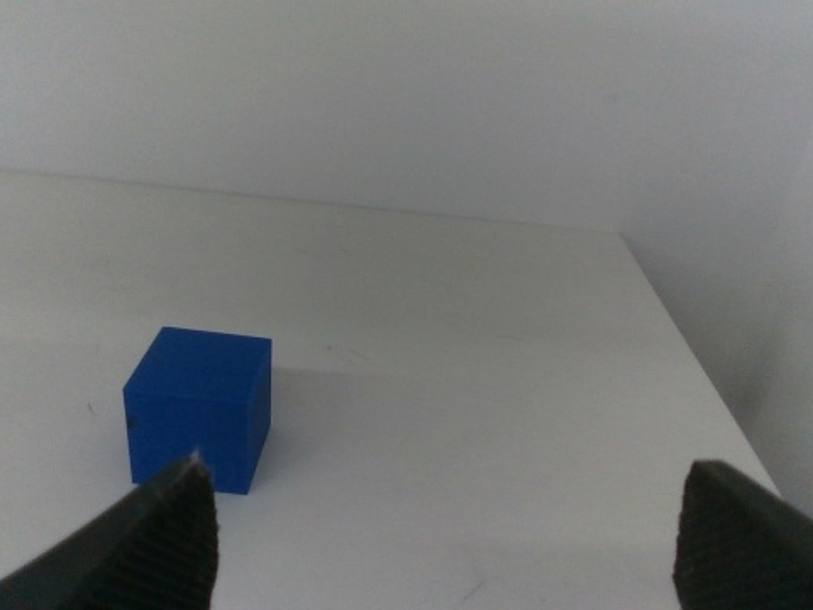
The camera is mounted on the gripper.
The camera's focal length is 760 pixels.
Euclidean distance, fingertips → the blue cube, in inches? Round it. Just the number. 9
